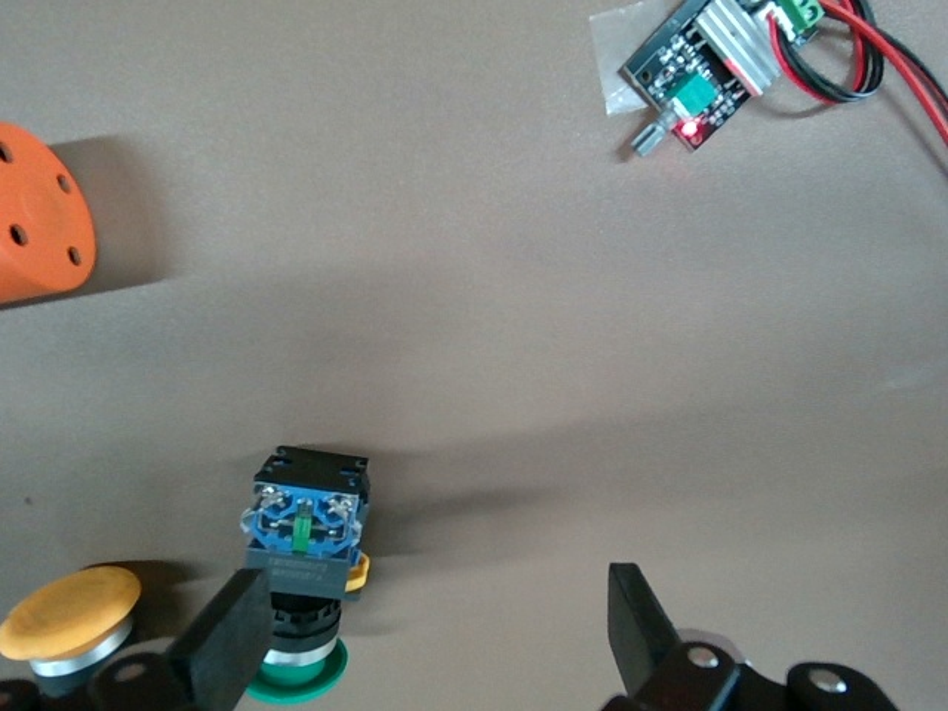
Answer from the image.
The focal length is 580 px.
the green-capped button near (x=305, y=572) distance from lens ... 7 inches
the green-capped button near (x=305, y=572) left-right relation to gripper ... left
